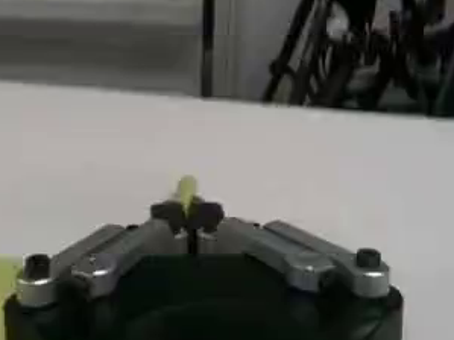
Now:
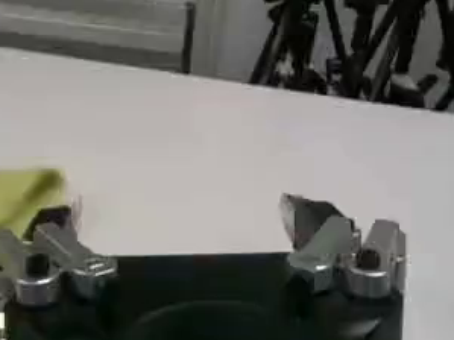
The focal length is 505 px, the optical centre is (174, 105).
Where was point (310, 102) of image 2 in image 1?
out of view
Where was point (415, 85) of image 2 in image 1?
out of view
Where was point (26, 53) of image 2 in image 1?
out of view
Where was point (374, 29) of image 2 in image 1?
out of view
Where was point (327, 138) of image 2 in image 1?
out of view
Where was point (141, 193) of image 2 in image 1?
out of view
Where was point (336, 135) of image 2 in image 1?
out of view
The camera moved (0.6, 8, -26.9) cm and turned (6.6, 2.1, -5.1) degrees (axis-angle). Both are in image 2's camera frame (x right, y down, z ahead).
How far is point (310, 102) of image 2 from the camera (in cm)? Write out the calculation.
Match in image 1: out of view, so can't triangulate
Depth by eye ≈ 59.8 cm
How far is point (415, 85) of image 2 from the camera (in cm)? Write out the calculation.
Match in image 1: out of view, so can't triangulate
Depth by eye ≈ 126.2 cm
